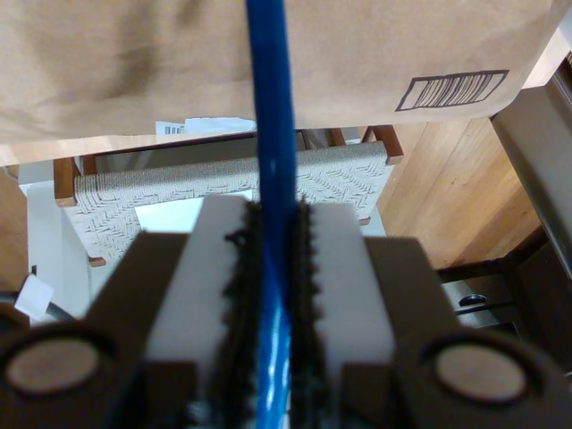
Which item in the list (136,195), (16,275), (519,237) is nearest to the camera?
(136,195)

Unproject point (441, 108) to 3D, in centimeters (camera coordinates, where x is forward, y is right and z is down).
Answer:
(40.3, 11.0, -7.7)

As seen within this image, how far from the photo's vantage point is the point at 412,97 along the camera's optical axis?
38.4 centimetres

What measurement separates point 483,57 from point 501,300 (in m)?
3.268

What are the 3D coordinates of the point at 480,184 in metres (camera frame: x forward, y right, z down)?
(2.340, 0.803, -0.120)

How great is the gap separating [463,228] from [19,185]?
1987mm

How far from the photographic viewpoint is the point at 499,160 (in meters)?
2.199

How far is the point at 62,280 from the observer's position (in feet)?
5.001

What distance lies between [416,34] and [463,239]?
8.656ft

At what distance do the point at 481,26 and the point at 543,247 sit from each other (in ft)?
10.060

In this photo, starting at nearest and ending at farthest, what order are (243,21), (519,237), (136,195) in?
1. (243,21)
2. (136,195)
3. (519,237)

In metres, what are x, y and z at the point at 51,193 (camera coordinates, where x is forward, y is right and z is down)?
(1.662, -0.730, -0.058)

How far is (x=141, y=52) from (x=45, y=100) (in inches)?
2.60

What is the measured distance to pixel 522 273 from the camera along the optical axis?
3343 millimetres

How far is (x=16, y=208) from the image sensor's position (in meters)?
1.905

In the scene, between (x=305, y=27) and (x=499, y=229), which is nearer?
(x=305, y=27)

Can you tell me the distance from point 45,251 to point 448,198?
1626 millimetres

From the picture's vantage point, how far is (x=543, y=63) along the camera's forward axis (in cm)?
49.8

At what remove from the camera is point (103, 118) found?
1.132 ft

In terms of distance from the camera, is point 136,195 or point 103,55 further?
point 136,195

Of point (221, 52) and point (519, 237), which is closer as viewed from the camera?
point (221, 52)

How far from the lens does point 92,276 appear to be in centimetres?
158.9

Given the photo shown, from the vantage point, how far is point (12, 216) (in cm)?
193.7
